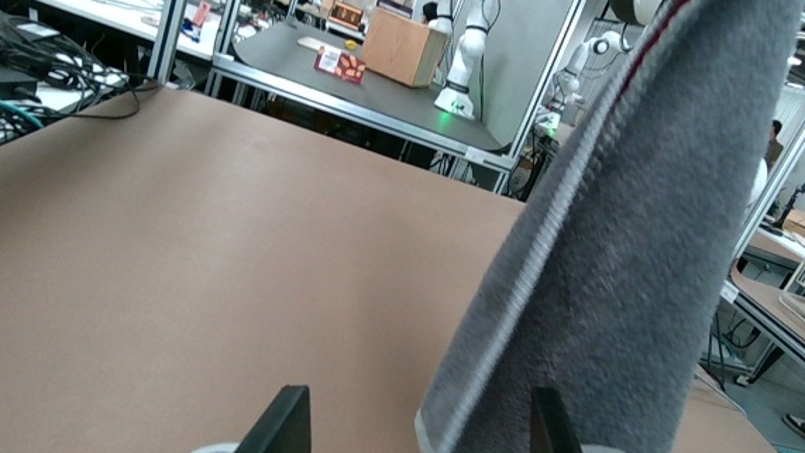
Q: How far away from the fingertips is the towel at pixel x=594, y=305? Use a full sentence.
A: The distance separating the towel at pixel x=594, y=305 from the fingertips is 6.1 centimeters.
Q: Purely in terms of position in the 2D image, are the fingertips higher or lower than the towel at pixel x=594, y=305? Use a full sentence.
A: The fingertips are lower in the 2D image.
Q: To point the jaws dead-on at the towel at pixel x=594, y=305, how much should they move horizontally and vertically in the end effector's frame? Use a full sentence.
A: The sideways and vertical offset from the gripper's axis to the towel at pixel x=594, y=305 is 5.3 centimeters to the right and 3.0 centimeters up.
